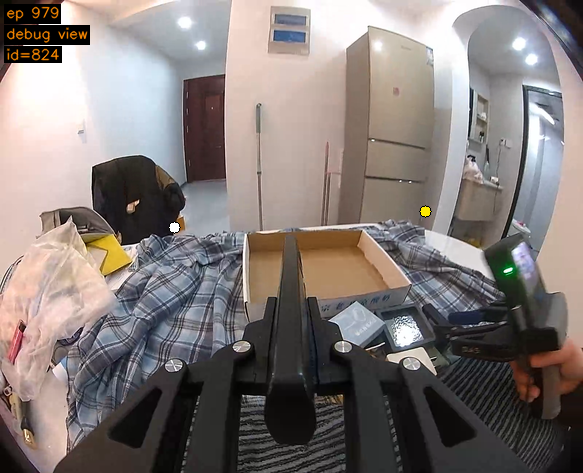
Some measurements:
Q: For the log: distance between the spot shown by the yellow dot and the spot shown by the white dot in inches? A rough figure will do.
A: 81 inches
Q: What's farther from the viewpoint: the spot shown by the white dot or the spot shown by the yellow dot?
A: the spot shown by the yellow dot
